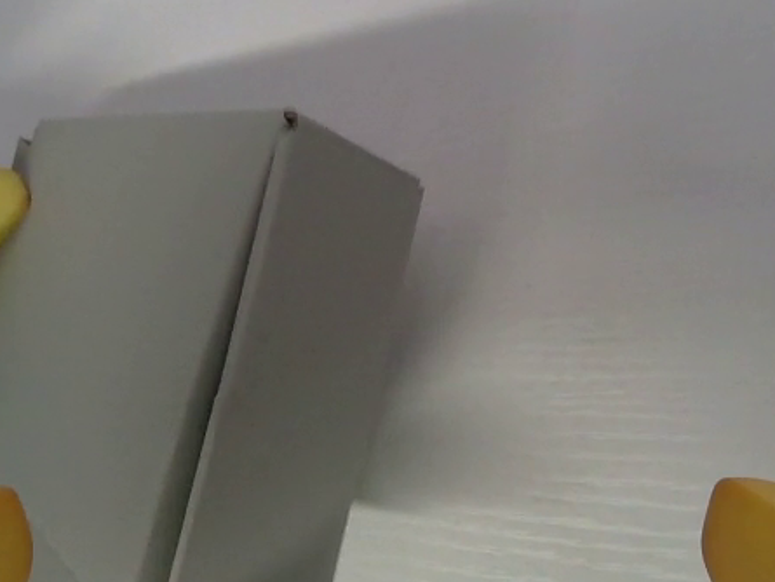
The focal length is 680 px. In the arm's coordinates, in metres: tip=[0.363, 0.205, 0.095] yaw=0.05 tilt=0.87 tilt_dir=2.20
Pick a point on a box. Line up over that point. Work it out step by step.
Box: at (169, 366)
Going straight down, the gripper lands at: (545, 481)
Gap right in the picture ≈ -0.039 m
Gap up in the picture ≈ 0.022 m
Picture right, in the arm's axes = (cos(yaw), sin(yaw)) = (cos(0.05), sin(0.05)) = (0.999, 0.050)
Picture up, in the arm's axes = (-sin(yaw), cos(yaw)) = (-0.050, 0.999)
Move = gap right × picture right + gap up × picture up = -0.039 × (0.999, 0.050) + 0.022 × (-0.050, 0.999) = (-0.040, 0.020) m
Target = tip + move = (0.363, 0.205) + (-0.040, 0.020) = (0.323, 0.225) m
Distance to move = √((-0.040)² + 0.020²) = 0.045 m
Lined up before the move (within 0.02 m)? 0.045 ≥ 0.02, so no
